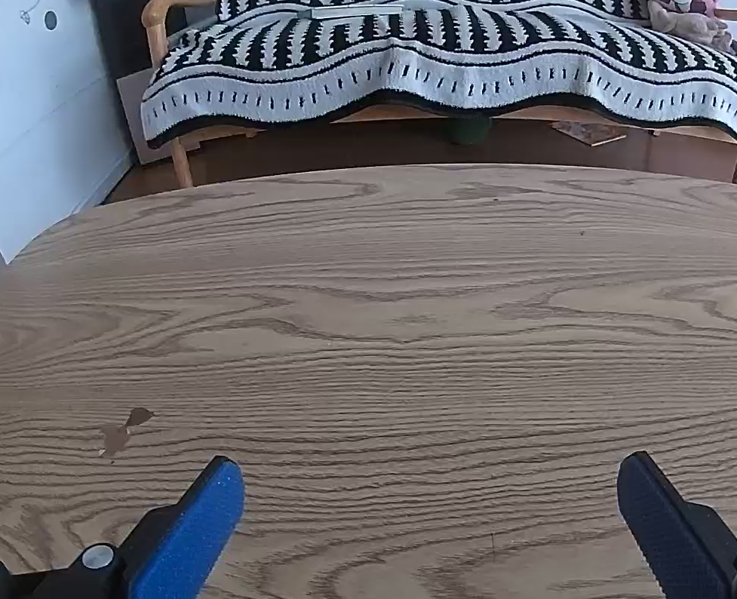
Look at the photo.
Q: Depth estimate for point 94,234, please.
A: 81 cm
B: 12 cm
C: 43 cm
D: 23 cm
A: C
Q: Would point 98,36 be farther from the viewpoint than point 113,456?
A: Yes
B: No
A: A
Q: how much farther is point 388,394 compared to point 241,581
A: 14 cm
B: 7 cm
A: B
Q: Find the distance between point 350,394 and the camera.
A: 13 cm
B: 26 cm
A: B
Q: What's the depth of point 680,425 in this frame?
A: 10 cm
B: 21 cm
A: B
